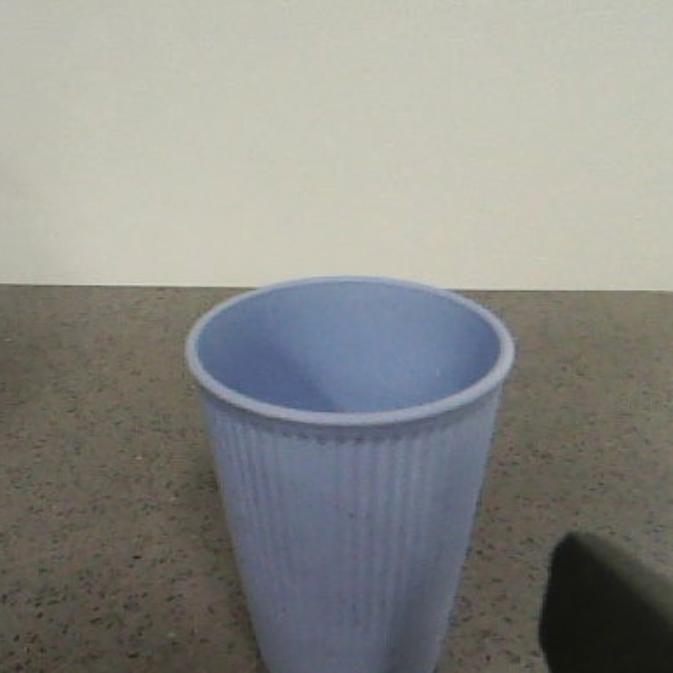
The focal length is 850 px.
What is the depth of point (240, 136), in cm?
48.8
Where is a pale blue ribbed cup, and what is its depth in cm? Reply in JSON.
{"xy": [352, 390], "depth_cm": 25.3}
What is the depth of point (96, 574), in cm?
30.4
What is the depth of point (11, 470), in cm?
36.7
